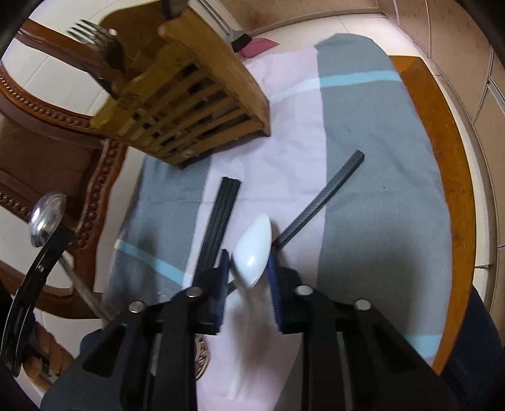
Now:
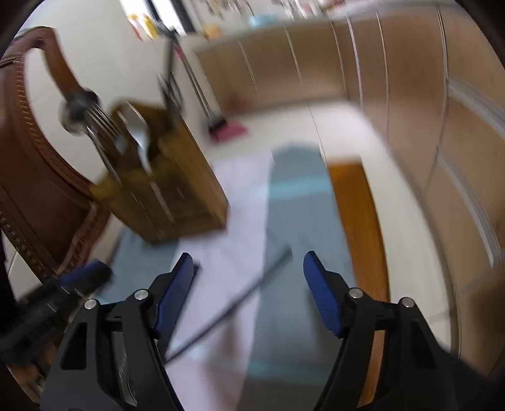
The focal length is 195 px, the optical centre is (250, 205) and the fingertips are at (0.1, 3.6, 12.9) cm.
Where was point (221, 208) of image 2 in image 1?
[261, 108]
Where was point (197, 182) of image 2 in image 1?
[221, 69]
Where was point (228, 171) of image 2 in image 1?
[264, 69]
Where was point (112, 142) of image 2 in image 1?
[102, 56]
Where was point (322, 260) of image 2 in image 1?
[405, 164]
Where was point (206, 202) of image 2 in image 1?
[239, 96]
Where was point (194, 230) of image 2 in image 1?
[229, 140]
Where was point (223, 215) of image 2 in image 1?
[265, 117]
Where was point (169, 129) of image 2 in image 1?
[170, 18]
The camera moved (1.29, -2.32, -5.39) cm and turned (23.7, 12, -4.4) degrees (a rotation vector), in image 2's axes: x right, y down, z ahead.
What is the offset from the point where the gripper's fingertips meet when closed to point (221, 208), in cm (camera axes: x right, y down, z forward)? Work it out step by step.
Same point in image 1: (261, 108)
Lens distortion: too large to triangulate
Depth ~ 25.2 cm
Right of the camera = (x - centre x) * depth / focal length = (221 - 250) * 25.2 / 195 = -3.7 cm
Down from the camera = (y - centre y) * depth / focal length = (208 - 205) * 25.2 / 195 = 0.4 cm
From the fingertips = (right, down, depth) - fingertips = (-3.7, 0.4, 25.2) - (0.1, 3.6, 12.9) = (-3.8, -3.2, 12.3) cm
Would the fingertips close on that exact spot? no
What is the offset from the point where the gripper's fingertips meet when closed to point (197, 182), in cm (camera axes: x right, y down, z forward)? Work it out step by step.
Same point in image 1: (221, 69)
Lens distortion: too large to triangulate
Depth ~ 20.6 cm
Right of the camera ~ -5.8 cm
Down from the camera ~ -2.5 cm
From the fingertips = (right, down, depth) - fingertips = (-5.8, -2.5, 20.6) - (0.1, 3.6, 12.9) = (-5.9, -6.1, 7.7) cm
Would the fingertips close on that exact spot? no
